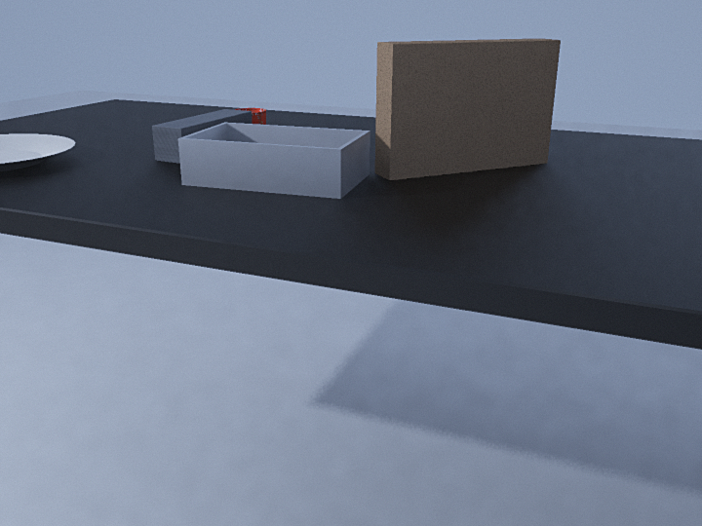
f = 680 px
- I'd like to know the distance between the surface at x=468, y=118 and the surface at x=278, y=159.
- 0.252 meters
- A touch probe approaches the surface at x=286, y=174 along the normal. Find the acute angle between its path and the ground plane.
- 0°
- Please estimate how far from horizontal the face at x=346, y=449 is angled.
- 0°
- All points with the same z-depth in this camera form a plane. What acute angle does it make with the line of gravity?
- 21°
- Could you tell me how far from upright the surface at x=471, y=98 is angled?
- 0°
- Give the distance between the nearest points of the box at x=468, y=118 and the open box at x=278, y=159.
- 0.008 meters
